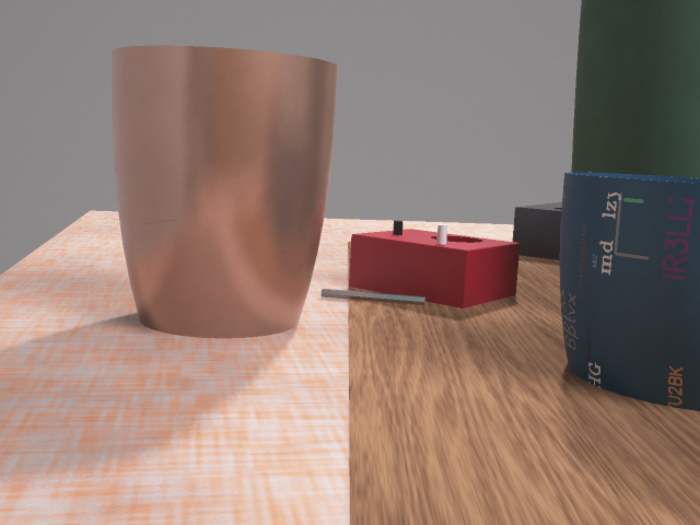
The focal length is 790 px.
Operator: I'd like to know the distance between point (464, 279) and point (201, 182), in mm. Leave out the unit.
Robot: 161
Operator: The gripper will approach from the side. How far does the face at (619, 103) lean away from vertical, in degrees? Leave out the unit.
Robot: 2
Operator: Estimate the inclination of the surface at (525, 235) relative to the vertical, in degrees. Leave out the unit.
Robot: 0
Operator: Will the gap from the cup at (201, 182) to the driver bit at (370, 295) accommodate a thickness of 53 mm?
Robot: no
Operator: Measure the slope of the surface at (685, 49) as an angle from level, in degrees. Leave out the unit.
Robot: 88
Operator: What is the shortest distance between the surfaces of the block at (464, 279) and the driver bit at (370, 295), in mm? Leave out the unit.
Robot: 7
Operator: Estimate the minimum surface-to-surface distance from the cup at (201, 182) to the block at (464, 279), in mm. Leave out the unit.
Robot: 69
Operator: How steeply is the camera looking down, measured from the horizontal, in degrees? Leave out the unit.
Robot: 9
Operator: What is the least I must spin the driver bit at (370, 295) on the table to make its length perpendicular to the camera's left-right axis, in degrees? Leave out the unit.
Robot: 81
